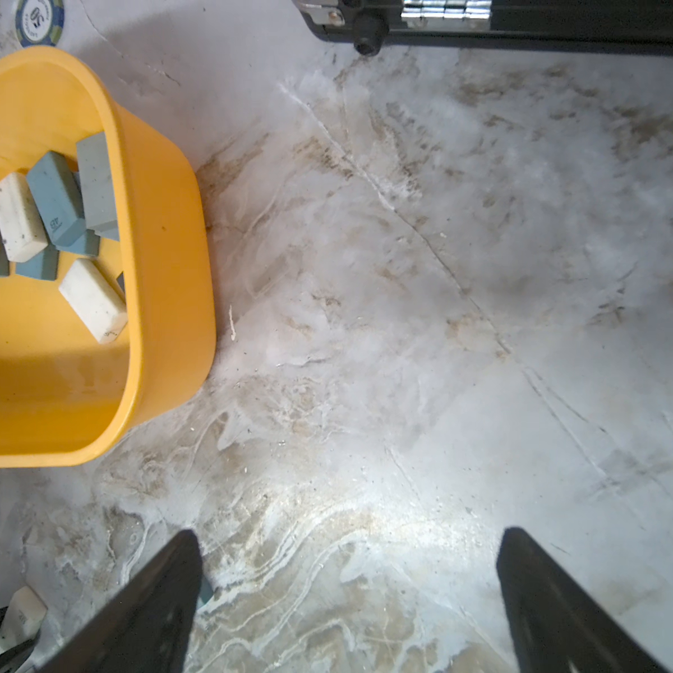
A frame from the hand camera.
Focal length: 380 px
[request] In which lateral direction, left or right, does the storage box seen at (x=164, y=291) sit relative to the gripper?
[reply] I'm going with left.
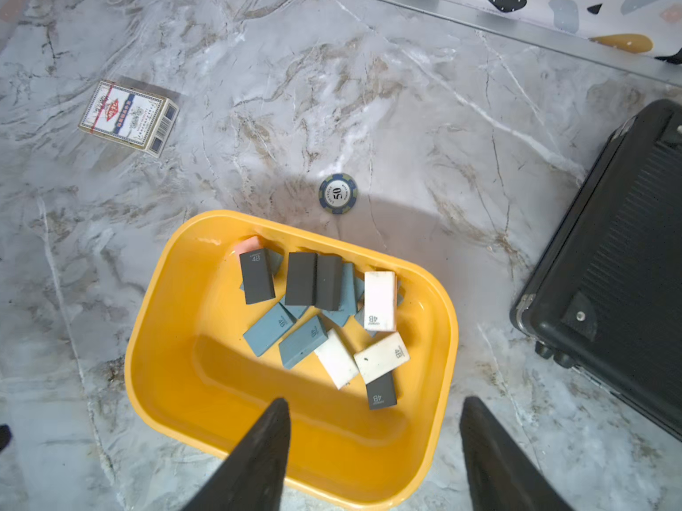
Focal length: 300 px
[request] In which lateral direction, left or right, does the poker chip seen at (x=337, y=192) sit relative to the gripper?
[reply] I'm going with left.
